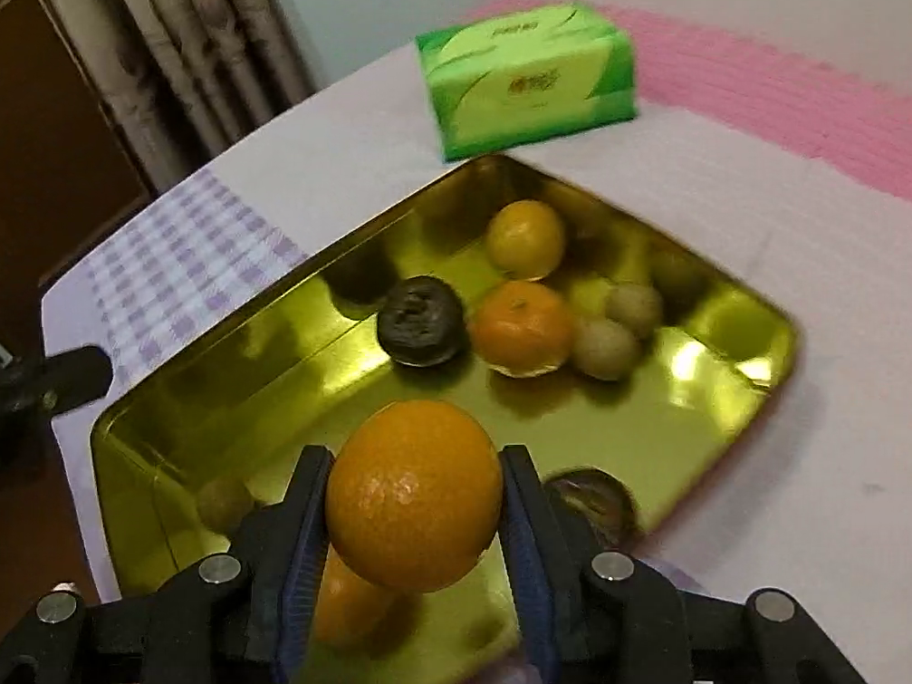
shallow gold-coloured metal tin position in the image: (772, 340)
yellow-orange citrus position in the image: (525, 239)
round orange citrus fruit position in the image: (416, 495)
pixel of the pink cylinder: Not in frame.
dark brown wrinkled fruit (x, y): (420, 322)
